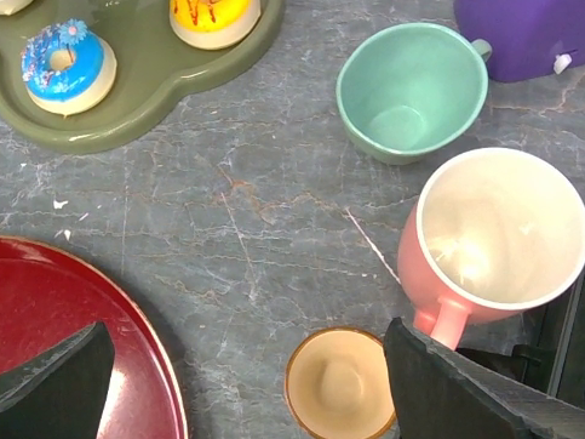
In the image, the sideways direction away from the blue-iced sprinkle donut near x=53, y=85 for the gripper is right.
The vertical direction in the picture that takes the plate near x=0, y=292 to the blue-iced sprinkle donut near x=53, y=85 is up.
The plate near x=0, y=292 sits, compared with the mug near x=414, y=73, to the left in the photo.
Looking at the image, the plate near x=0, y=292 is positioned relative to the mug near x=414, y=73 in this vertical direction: down.
